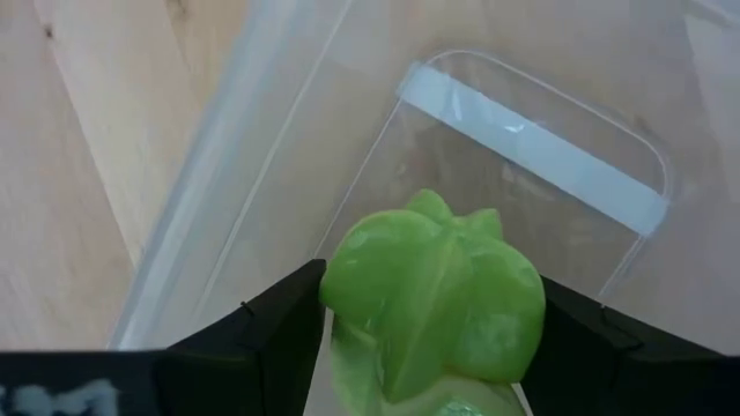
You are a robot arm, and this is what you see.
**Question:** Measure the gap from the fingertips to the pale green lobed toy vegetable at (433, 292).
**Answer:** 1.3 in

